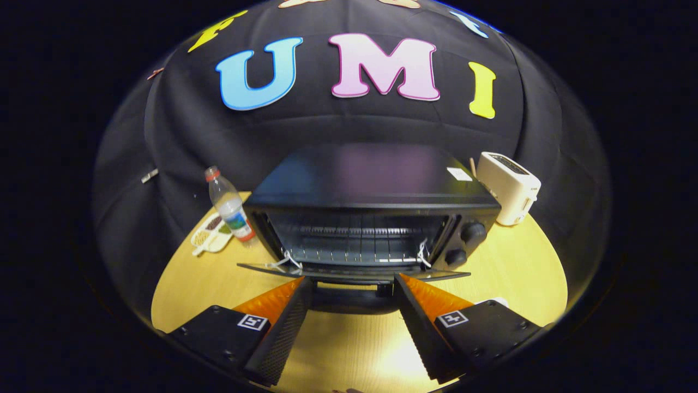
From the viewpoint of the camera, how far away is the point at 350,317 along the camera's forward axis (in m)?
0.234

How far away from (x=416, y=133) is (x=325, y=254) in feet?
1.693

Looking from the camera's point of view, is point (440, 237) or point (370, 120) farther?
point (370, 120)

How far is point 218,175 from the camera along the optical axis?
268 millimetres

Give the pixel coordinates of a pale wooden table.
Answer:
(507, 273)

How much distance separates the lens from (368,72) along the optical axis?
0.394m

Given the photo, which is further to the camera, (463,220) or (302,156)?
(302,156)

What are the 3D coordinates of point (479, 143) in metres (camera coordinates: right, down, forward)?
(0.512, -0.280, 0.556)

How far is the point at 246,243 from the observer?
0.356 metres

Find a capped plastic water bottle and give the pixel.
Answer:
(229, 206)

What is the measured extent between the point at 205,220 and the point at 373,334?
612 mm

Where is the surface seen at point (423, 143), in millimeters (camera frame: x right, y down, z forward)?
(247, -242, 563)

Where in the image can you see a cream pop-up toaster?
(508, 188)

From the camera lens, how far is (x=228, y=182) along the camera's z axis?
0.287m

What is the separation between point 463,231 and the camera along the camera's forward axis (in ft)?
0.669

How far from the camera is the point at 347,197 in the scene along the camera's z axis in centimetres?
19.8

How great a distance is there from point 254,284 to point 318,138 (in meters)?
0.506

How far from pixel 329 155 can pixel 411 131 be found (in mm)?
380

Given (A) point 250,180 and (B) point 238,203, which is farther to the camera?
(A) point 250,180

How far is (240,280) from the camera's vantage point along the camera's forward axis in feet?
0.939

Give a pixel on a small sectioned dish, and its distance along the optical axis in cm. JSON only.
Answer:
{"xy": [210, 234], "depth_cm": 38.3}
